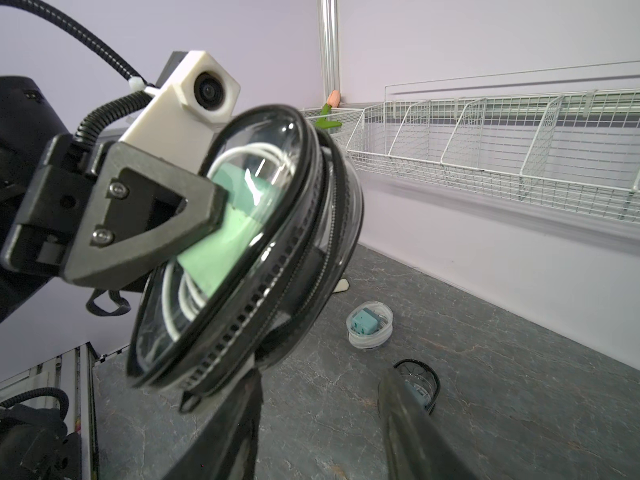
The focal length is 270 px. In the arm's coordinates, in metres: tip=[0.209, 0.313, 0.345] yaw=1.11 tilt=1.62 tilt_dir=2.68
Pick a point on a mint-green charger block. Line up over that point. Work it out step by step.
Mint-green charger block: pixel (230, 224)
Spot straight below the gripper: below the picture
Gap right in the picture ≈ -0.026 m
Gap up in the picture ≈ 0.019 m
Picture right, in the arm's axes = (cos(yaw), sin(yaw)) = (cos(1.11), sin(1.11)) = (0.445, 0.896)
Picture up, in the arm's axes = (-sin(yaw), cos(yaw)) = (-0.896, 0.445)
Move = gap right × picture right + gap up × picture up = -0.026 × (0.445, 0.896) + 0.019 × (-0.896, 0.445) = (-0.029, -0.015) m
New position = tip + move = (0.209, 0.313) + (-0.029, -0.015) = (0.180, 0.298) m
Distance to move = √((-0.029)² + (-0.015)²) = 0.033 m
Already lined up (within 0.02 m)? 0.033 ≥ 0.02, so no
